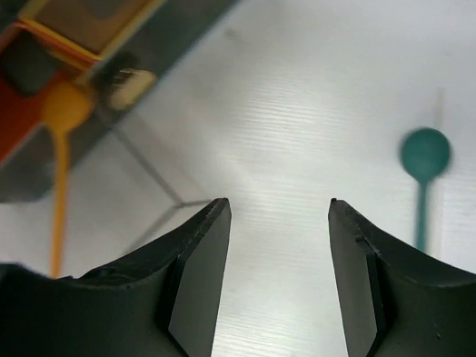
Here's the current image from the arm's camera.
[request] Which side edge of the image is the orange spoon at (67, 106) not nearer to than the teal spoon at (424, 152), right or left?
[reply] right
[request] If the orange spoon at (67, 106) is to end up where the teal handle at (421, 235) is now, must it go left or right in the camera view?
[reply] right
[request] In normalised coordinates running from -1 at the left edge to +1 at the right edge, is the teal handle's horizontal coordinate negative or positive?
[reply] positive
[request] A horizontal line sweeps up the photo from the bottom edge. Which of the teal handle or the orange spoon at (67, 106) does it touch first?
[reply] the teal handle
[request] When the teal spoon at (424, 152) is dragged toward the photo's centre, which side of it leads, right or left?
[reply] left
